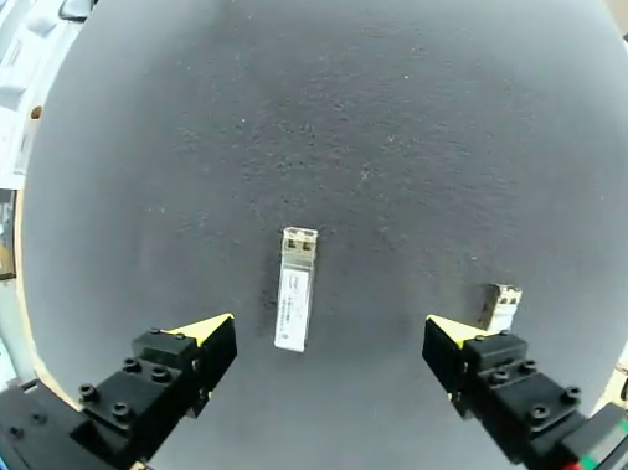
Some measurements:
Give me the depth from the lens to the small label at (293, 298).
10.6 centimetres.

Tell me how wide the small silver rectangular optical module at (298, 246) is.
1.4 centimetres.

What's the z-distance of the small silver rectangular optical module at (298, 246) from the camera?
10.6 centimetres.

